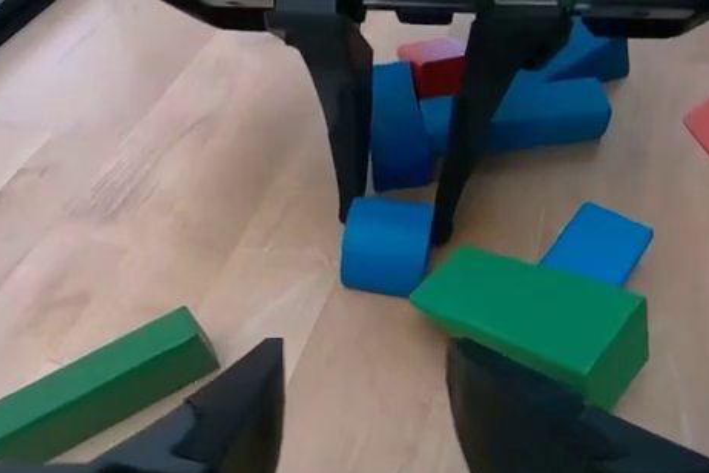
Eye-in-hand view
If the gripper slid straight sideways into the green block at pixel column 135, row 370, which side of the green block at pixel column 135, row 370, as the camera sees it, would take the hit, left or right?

right

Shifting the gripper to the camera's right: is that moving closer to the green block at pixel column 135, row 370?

no

